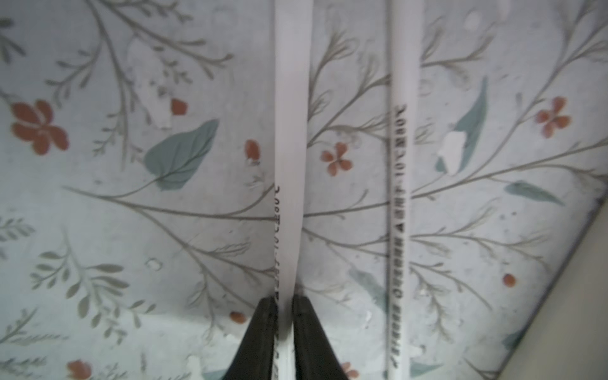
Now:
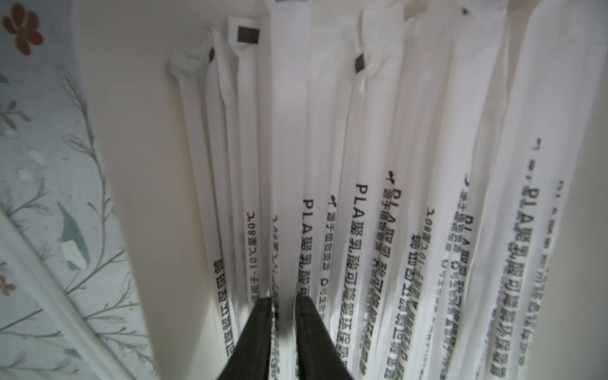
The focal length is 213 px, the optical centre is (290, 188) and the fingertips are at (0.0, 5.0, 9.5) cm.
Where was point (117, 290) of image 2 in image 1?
[467, 215]
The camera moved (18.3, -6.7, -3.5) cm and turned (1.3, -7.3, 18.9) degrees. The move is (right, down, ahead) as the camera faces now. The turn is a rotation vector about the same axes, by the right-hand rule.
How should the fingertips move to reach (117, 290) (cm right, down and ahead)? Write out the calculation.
Match in image 1: (467, 215)
Lens distortion: small
Without the rotation = (467, 215) rotated by (-1.3, 7.3, -18.9) degrees = (518, 152)
Shift in x = 518 - 117 = 401 px
Pixels from centre = 518 - 290 = 228 px
Depth = (focal length * move right - pixels from centre * move ahead) / shift = (213 * 18.3 - 228 * (-3.5)) / 401 = (3897.9 - (-798)) / 401 = 4695.9 / 401 = 11.7 cm
Right of the camera: about -9.5 cm
Down from the camera: about 5.3 cm
Offset = (right, down, depth) - fingertips = (-9.5, 5.3, 11.7) - (0.0, 5.0, 9.5) = (-9.5, 0.3, 2.2) cm
Between the fingers? no
